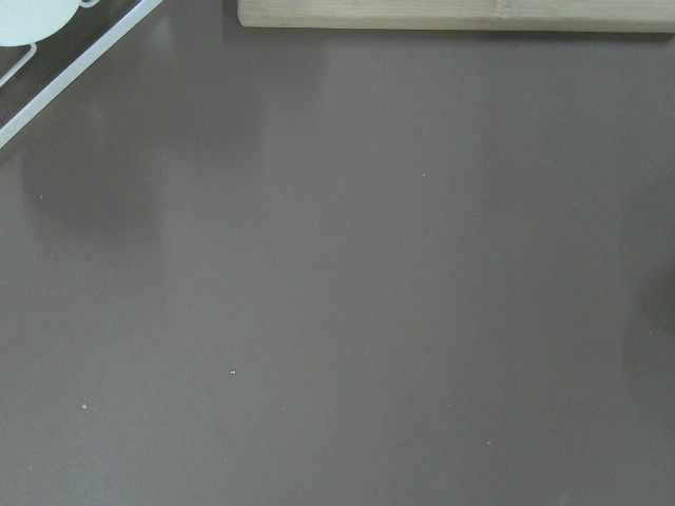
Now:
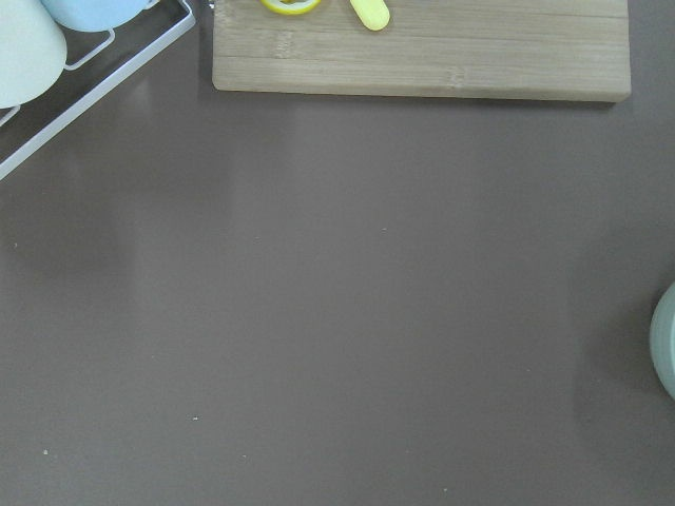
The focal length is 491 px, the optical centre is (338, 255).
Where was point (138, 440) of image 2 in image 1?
[175, 393]
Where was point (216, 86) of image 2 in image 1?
[242, 22]
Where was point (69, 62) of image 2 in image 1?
[84, 0]
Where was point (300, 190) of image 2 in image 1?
[334, 134]
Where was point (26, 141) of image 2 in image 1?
[45, 87]
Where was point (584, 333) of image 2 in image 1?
[634, 282]
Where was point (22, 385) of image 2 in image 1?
[56, 340]
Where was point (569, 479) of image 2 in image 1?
[613, 430]
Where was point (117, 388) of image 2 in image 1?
[152, 342]
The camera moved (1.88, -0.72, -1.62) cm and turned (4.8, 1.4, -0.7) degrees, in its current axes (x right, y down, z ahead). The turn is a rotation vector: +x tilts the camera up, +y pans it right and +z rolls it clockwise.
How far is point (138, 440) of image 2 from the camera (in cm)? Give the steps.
Match in image 1: (175, 393)
Lens distortion: small
Without the rotation = (175, 393) rotated by (-4.8, -1.4, 0.7) degrees = (155, 438)
Parallax in x = 155 − 138 = 17 px
Pixels from centre = 155 − 338 = -183 px
Depth = (focal length × move right − pixels from centre × move ahead) / parallax = (491 × 1.88 − (-183) × (-1.62)) / 17 = (923.08 − 296.46) / 17 = 626.62 / 17 = 36.9 cm
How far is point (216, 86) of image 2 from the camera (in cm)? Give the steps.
Match in image 1: (242, 22)
Lens distortion: small
Without the rotation = (242, 22) rotated by (-4.8, -1.4, 0.7) degrees = (236, 68)
Parallax in x = 236 − 216 = 20 px
Pixels from centre = 236 − 338 = -102 px
Depth = (focal length × move right − pixels from centre × move ahead) / parallax = (491 × 1.88 − (-102) × (-1.62)) / 20 = (923.08 − 165.24) / 20 = 757.84 / 20 = 37.9 cm
